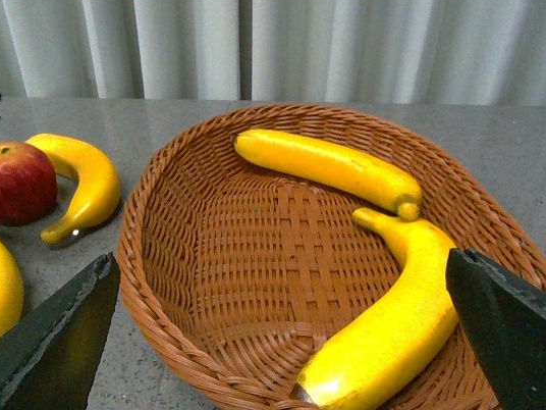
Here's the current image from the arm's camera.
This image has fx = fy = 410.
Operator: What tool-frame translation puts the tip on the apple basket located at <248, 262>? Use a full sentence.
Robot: The arm brings its fingertips to the apple basket located at <248, 262> by translating the gripper 1 millimeter to the left, 143 millimeters down and 154 millimeters forward.
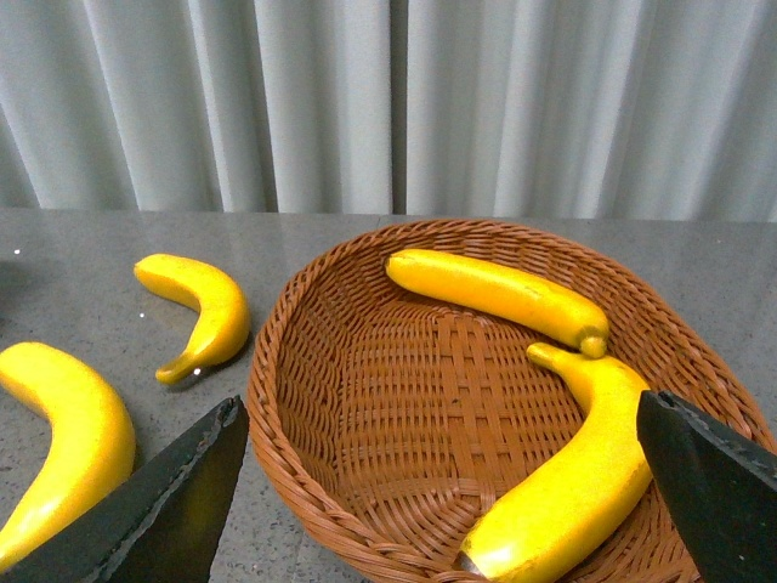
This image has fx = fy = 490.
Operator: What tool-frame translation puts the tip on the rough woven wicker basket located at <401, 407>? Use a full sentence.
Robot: The arm brings its fingertips to the rough woven wicker basket located at <401, 407> by translating the gripper 1 millimeter to the left, 144 millimeters down and 155 millimeters forward.
